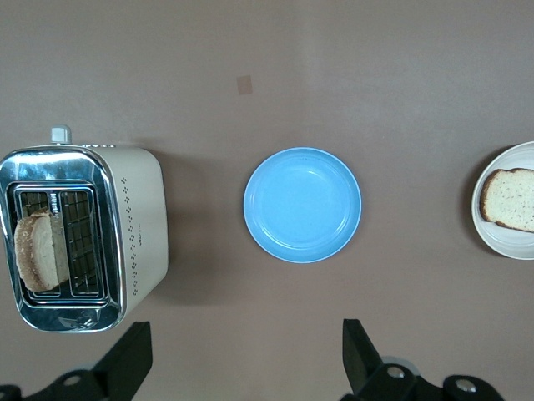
Q: Is it true that the toaster is anywhere but the left half of the image?
1: yes
2: no
A: 2: no
Q: Does the right half of the photo contain less or more of the toaster than the left half?
1: more
2: less
A: 2: less
